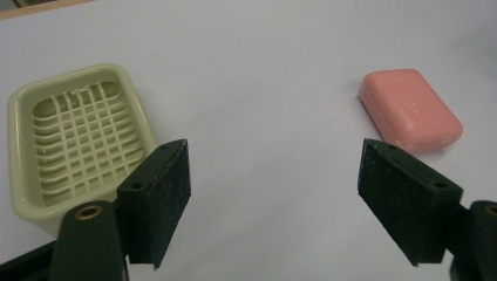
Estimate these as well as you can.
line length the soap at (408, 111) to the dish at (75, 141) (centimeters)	25.5
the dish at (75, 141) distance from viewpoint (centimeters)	18.6
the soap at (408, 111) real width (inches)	2.3
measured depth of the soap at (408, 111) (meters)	0.199
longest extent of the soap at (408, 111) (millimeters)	83
